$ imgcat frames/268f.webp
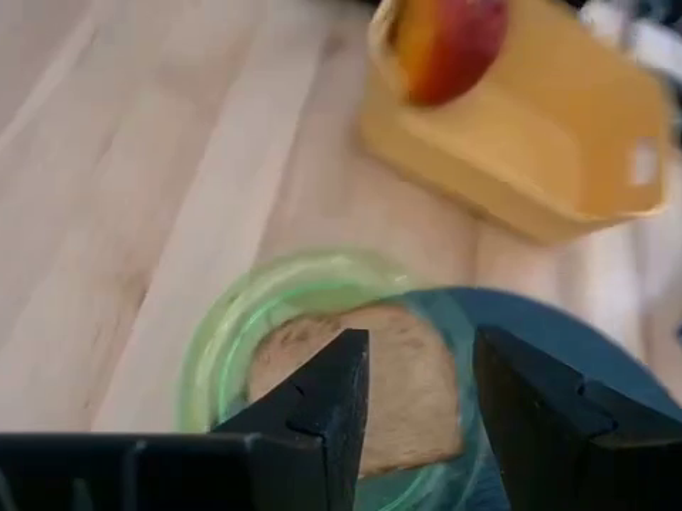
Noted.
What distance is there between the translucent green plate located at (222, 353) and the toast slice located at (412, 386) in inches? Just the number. 3.8
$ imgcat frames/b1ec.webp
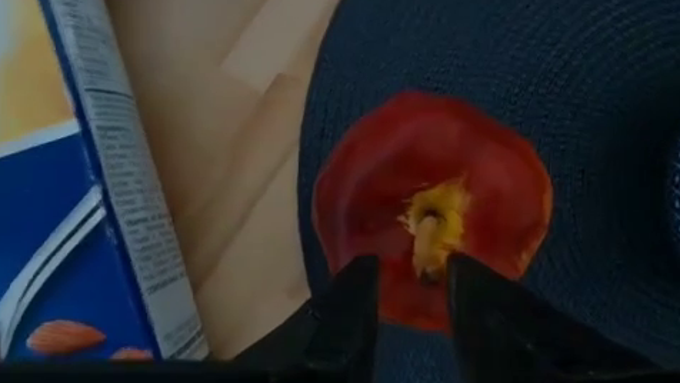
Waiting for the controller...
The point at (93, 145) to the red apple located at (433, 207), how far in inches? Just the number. 4.4
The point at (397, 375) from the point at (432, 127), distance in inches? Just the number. 4.9
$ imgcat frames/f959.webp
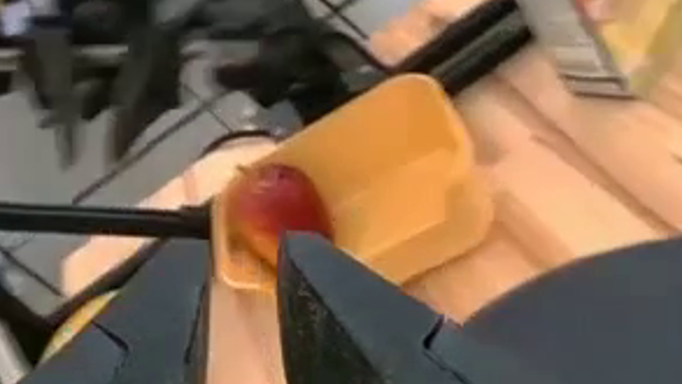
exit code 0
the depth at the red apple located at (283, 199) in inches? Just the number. 23.7
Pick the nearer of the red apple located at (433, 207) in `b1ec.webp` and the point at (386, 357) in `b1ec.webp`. red apple located at (433, 207) in `b1ec.webp`
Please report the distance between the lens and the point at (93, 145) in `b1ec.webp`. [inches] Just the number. 6.2
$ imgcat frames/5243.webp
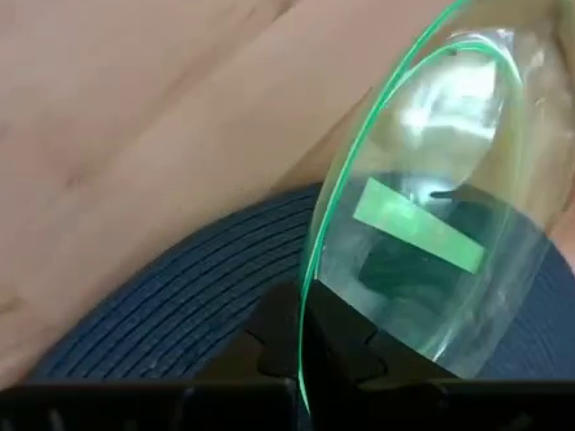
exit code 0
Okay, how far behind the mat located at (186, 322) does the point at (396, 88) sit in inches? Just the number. 1.0
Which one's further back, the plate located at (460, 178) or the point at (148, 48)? plate located at (460, 178)
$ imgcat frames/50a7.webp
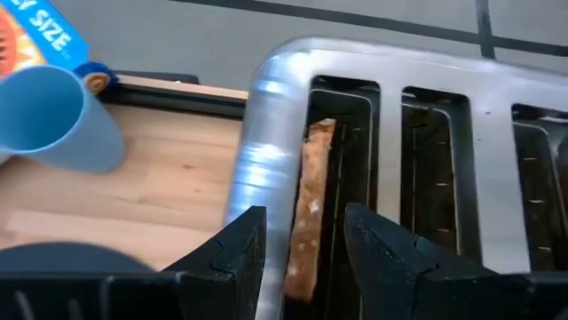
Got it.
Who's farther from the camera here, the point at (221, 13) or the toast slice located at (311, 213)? point at (221, 13)
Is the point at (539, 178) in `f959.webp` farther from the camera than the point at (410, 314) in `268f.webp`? yes
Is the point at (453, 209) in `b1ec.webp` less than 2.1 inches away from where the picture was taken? no
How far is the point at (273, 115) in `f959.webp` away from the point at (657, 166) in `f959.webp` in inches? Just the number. 15.0
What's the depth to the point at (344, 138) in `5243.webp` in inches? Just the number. 6.7
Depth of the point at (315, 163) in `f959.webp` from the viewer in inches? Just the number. 25.5
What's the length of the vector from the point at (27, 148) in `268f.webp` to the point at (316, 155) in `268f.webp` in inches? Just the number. 5.9
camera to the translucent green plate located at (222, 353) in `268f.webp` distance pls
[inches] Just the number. 9.0
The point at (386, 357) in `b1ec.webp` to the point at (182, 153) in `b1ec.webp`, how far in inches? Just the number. 5.0
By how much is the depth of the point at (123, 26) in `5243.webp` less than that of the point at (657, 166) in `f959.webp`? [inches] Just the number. 16.6
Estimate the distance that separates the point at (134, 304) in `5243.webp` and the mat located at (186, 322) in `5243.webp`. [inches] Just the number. 0.8
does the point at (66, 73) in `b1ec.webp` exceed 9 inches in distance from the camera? no
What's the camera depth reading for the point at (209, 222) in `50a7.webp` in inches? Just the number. 12.0
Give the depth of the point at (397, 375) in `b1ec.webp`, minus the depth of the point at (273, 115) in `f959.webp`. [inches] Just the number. -23.8
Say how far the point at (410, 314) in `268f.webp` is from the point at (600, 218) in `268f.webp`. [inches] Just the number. 5.2
